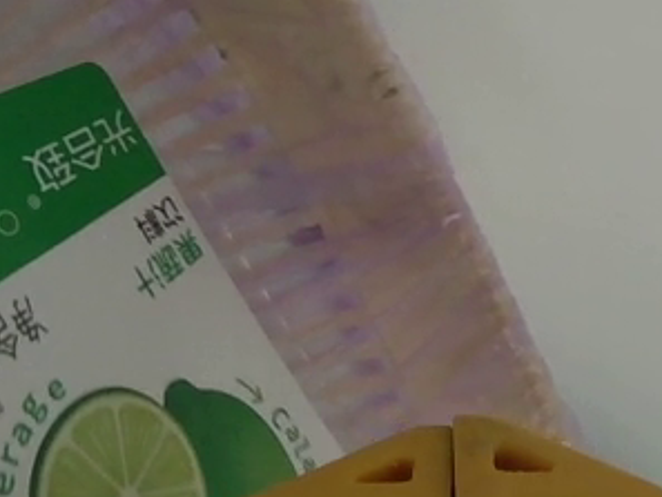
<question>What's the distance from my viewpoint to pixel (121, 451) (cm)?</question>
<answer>10.3 centimetres or so.</answer>
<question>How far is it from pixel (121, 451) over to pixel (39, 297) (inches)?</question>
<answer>0.8 inches or so.</answer>
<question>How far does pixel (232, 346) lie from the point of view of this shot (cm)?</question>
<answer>11.9 centimetres.</answer>
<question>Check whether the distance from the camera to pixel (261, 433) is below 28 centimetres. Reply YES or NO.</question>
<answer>YES</answer>
